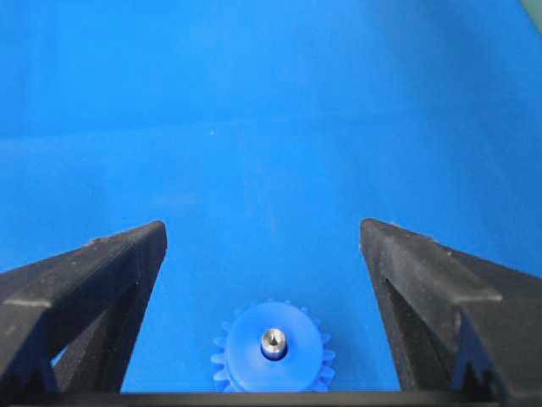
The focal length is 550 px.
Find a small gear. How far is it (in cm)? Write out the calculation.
Pixel: (273, 348)
Edges: (216, 345), (326, 345)
Apparent span = 326 - 216 = 110 px
Physical span ~ 5.5 cm
Depth = focal length * physical span / apparent span = 550 * 5.5 / 110 = 27.5 cm
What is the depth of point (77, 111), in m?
0.396
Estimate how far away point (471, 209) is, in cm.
36.3
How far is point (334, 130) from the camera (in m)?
0.394
